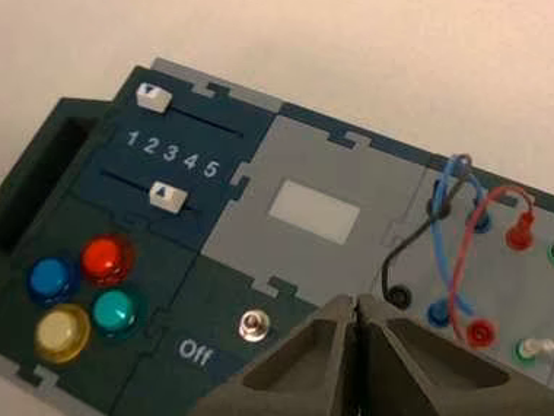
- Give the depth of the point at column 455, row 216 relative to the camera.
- 0.334 meters
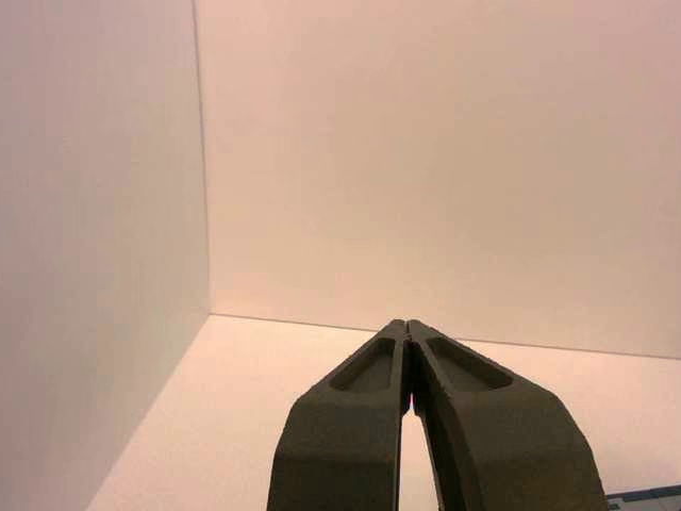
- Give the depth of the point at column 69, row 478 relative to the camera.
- 0.462 meters
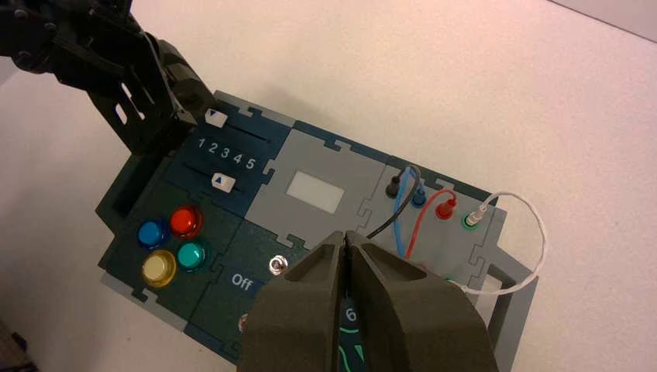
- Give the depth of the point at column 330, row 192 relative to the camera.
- 0.299 meters
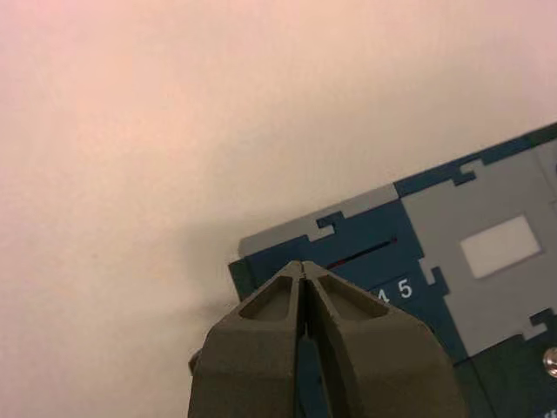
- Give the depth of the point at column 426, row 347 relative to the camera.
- 0.076 meters
